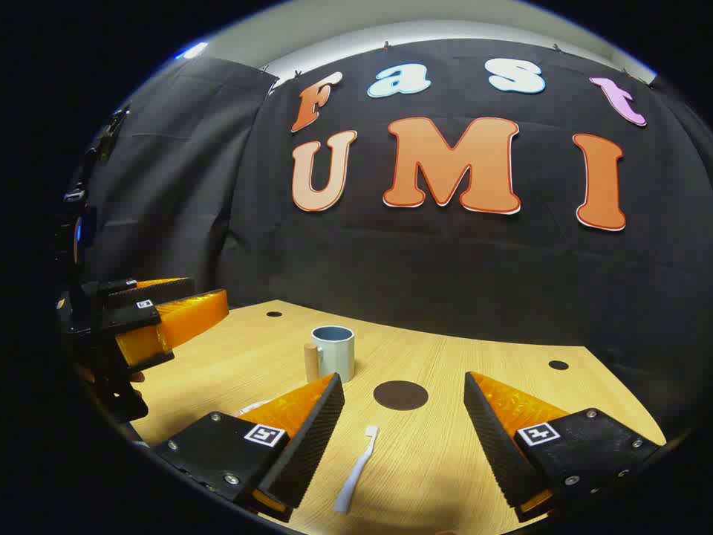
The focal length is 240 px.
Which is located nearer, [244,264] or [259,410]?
[259,410]

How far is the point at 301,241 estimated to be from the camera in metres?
0.867

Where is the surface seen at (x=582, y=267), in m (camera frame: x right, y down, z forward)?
(0.529, -0.005, 0.377)

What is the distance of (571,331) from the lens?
40.7 centimetres

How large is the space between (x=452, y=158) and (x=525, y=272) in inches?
14.89

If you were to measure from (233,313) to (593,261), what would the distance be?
1.073 meters

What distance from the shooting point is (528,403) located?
0.075m

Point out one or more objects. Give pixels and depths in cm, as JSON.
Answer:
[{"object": "cup", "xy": [333, 353], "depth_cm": 36.2}]

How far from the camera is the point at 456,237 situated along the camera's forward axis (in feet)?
1.833

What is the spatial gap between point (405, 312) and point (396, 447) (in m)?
0.489

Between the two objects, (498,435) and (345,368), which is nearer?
(498,435)

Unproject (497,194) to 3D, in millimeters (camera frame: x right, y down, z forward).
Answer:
(328, -206, 477)

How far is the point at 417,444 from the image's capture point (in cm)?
20.7

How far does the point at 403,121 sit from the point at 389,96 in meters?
0.158

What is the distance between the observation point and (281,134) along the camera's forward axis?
2.909 feet

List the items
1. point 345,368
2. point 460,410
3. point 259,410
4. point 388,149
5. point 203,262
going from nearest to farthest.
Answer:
point 259,410 < point 460,410 < point 345,368 < point 388,149 < point 203,262

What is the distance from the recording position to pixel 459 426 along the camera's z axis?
230mm

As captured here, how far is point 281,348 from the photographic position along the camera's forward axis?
50.0 cm
